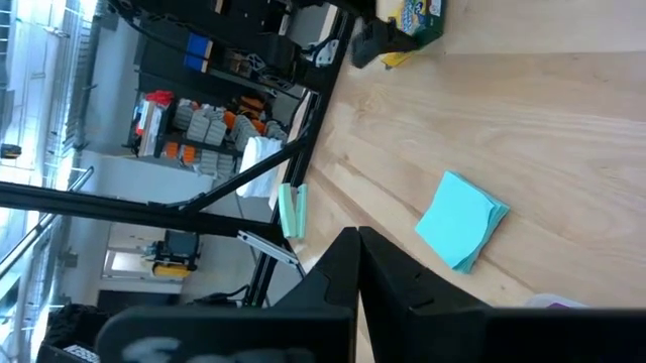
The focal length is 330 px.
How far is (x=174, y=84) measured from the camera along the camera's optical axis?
3.913 metres

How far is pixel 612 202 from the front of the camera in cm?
22.4

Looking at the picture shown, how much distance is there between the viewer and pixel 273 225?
0.751 m

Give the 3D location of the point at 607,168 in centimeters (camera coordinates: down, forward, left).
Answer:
(-1.1, 23.0, -20.1)

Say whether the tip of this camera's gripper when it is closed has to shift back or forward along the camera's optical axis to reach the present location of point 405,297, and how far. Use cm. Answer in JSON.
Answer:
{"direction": "back", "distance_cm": 4.7}

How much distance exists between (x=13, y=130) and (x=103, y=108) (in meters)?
0.989

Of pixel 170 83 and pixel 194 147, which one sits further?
pixel 170 83

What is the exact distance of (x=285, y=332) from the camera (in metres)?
0.035

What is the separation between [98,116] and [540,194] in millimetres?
5456

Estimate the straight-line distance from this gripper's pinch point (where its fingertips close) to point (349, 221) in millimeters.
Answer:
419

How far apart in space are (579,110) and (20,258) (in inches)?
211.08

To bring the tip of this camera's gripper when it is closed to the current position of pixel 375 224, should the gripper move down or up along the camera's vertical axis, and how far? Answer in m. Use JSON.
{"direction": "down", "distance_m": 0.038}

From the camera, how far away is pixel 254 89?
427.2 cm

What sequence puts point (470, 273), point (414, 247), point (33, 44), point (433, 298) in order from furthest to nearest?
point (33, 44), point (414, 247), point (470, 273), point (433, 298)

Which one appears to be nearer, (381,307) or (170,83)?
(381,307)

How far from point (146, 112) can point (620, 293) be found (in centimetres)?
272.8

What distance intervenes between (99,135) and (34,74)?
102.5cm

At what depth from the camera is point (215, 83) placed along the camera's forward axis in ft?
13.362

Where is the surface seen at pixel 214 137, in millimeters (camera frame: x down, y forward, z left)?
(-375, 2621, 885)

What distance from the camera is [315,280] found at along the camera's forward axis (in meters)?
0.068

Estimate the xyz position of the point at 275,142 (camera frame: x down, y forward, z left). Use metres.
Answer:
(-0.299, 2.355, 0.357)

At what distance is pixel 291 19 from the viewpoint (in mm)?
4257

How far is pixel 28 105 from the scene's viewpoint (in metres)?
3.821

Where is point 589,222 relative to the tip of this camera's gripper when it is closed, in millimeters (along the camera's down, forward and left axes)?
(9, 124, -181)

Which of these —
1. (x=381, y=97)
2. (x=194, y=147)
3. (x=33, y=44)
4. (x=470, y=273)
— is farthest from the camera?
(x=33, y=44)

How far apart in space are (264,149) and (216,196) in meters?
1.587

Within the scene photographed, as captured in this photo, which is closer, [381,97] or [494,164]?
[494,164]
